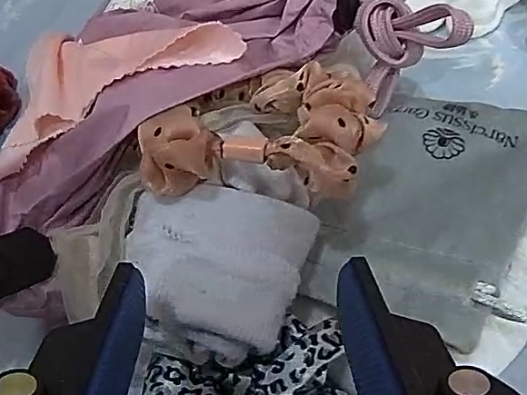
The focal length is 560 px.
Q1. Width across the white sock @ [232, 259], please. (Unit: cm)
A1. Best guess: 4.7 cm.

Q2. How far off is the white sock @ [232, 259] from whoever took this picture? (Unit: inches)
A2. Estimated at 5.4 in.

